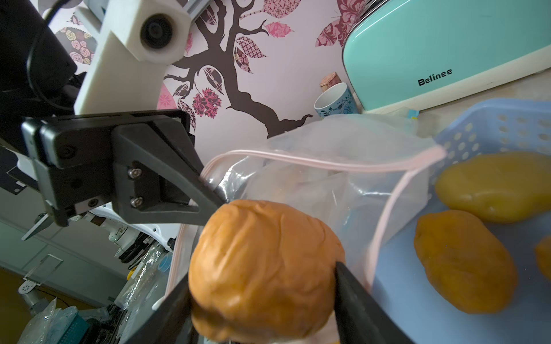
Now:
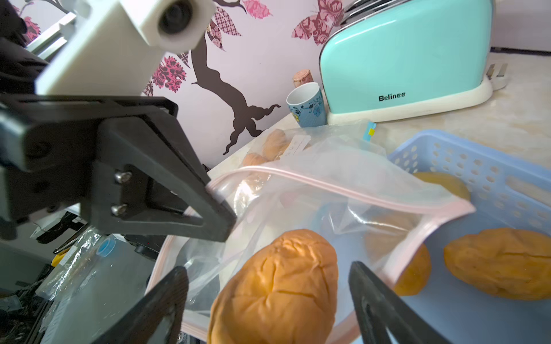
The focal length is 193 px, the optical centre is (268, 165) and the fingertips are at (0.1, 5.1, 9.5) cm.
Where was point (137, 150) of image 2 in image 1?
[138, 147]
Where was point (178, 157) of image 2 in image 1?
[176, 153]
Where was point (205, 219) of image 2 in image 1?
[200, 206]
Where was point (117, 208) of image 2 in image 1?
[134, 200]
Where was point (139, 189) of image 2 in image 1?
[152, 185]
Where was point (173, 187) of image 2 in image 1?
[170, 177]
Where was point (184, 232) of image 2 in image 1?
[186, 219]
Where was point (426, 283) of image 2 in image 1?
[511, 297]
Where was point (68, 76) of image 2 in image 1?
[93, 98]
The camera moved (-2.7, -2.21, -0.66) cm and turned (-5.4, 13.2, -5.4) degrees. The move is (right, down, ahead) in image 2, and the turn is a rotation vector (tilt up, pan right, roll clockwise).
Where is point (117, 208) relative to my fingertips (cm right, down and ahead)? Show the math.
Same point in image 1: (134, 200)
Lens distortion: small
Without the rotation = (134, 200) rotated by (5.4, -13.2, 5.4) degrees = (53, 169)
Disparity in x = 53 − 117 = -64 px
Pixels from centre = 53 − 268 = -215 px
Depth = (focal length × move right − pixels from centre × move ahead) ÷ disparity = (193 × (-2.7) − (-215) × (-0.66)) ÷ (-64) = (-521.1 − 141.9) ÷ (-64) = -663 ÷ (-64) = 10.4 cm
Right of the camera = (x − centre x) × depth ÷ focal length = (117 − 268) × 10.4 ÷ 193 = -8.1 cm
Down from the camera = (y − centre y) × depth ÷ focal length = (208 − 165) × 10.4 ÷ 193 = 2.3 cm
Offset = (right, down, depth) − fingertips = (-8.1, 2.3, 10.4) − (0.1, 5.1, 9.5) = (-8.2, -2.8, 0.9) cm
Between the fingers? no
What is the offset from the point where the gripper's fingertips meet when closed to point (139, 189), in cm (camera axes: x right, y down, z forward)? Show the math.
Same point in image 1: (152, 185)
Lens distortion: small
Without the rotation = (152, 185) rotated by (5.4, -13.2, 5.4) degrees = (80, 153)
Disparity in x = 80 − 139 = -59 px
Pixels from centre = 80 − 268 = -188 px
Depth = (focal length × move right − pixels from centre × move ahead) ÷ disparity = (193 × (-2.7) − (-188) × (-0.66)) ÷ (-59) = (-521.1 − 124.08) ÷ (-59) = -645.18 ÷ (-59) = 10.9 cm
Right of the camera = (x − centre x) × depth ÷ focal length = (139 − 268) × 10.9 ÷ 193 = -7.3 cm
Down from the camera = (y − centre y) × depth ÷ focal length = (189 − 165) × 10.9 ÷ 193 = 1.4 cm
Offset = (right, down, depth) − fingertips = (-7.3, 1.4, 10.9) − (0.1, 5.1, 9.5) = (-7.4, -3.7, 1.4) cm
Between the fingers? no
